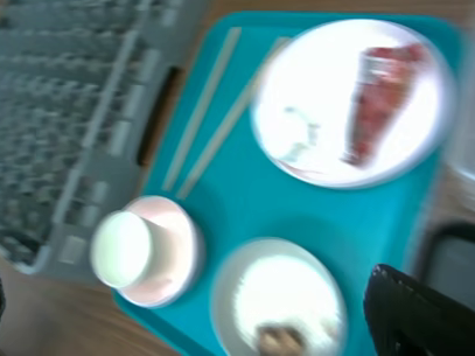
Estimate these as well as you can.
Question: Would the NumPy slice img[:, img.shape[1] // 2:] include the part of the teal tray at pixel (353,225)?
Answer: Yes.

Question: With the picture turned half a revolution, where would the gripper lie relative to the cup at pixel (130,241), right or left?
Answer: Left.

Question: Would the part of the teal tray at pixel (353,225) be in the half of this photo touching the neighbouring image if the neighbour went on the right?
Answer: Yes.

